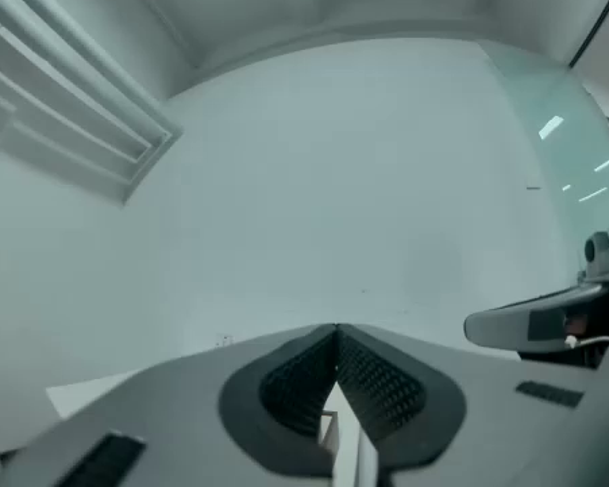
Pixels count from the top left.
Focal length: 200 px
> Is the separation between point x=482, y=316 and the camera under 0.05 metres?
No.
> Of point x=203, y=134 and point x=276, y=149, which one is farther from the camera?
Point x=203, y=134.
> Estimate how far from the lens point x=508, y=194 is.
About 0.539 metres.
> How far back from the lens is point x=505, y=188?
About 0.545 metres.
